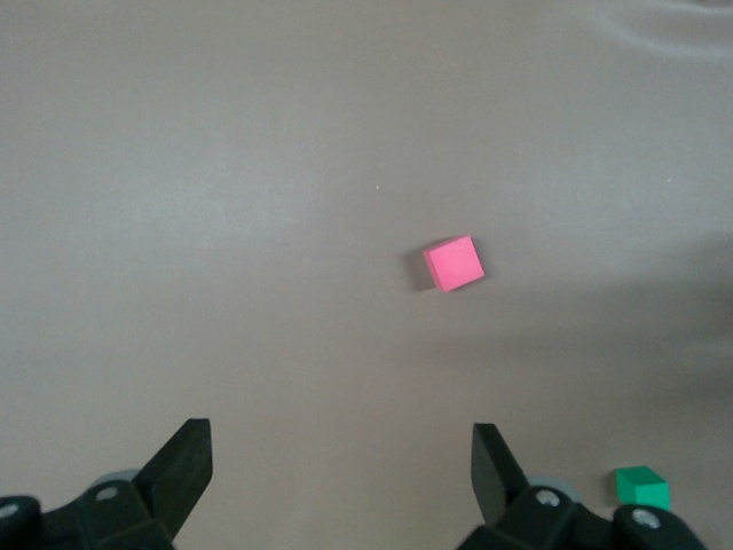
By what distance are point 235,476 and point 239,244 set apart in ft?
1.173

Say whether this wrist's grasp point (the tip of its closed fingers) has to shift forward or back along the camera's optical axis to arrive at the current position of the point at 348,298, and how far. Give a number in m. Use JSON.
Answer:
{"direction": "forward", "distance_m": 0.497}

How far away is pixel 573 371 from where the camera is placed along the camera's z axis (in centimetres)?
67.7

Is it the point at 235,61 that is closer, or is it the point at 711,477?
the point at 235,61

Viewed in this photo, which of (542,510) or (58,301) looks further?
(58,301)

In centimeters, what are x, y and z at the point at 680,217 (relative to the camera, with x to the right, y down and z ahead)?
(46.5, -9.4, 65.8)

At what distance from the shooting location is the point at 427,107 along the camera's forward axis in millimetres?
637

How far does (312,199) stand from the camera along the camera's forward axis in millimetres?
646

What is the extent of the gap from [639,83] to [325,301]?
0.558 m

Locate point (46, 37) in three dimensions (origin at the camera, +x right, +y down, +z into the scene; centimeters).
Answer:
(-45.4, -34.0, 61.9)

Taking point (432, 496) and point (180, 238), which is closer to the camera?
point (180, 238)

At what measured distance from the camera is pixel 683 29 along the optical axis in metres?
0.632

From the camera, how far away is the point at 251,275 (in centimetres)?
65.5

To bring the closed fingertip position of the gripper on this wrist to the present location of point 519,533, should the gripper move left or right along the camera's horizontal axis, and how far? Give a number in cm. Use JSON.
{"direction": "right", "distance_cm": 4.1}

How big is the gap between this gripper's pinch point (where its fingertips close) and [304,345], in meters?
0.511

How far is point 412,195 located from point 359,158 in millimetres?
94

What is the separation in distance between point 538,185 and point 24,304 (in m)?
0.782

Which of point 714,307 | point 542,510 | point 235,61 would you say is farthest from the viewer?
point 714,307

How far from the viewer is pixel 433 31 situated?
0.628 meters

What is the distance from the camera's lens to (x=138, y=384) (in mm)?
668

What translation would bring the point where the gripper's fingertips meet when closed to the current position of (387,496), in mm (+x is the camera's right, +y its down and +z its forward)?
(38, 276, 526)

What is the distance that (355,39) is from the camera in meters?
0.627

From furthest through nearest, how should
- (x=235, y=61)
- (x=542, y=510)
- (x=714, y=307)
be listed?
(x=714, y=307)
(x=235, y=61)
(x=542, y=510)

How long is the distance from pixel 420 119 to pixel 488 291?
0.270 m

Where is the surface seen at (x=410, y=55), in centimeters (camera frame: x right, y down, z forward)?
(5.8, -32.0, 63.0)

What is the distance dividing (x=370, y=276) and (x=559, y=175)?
0.315 meters

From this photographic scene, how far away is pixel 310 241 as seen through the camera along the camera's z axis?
25.67 inches
